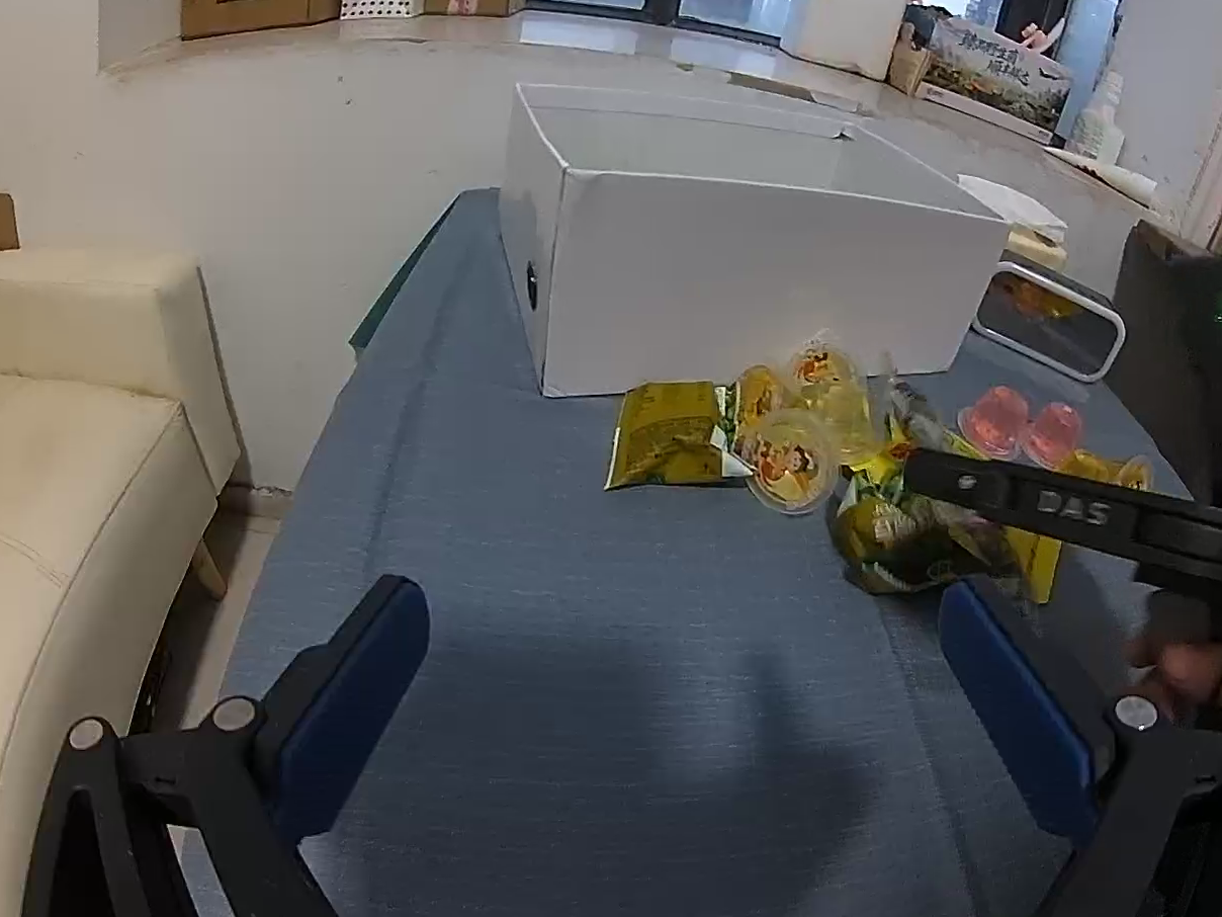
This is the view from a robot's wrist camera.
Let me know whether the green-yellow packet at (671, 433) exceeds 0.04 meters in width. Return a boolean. True
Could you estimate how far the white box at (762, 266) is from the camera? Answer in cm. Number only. 30.3
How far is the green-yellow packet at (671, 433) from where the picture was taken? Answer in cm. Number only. 27.8
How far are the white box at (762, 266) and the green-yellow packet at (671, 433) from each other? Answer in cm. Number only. 9.6
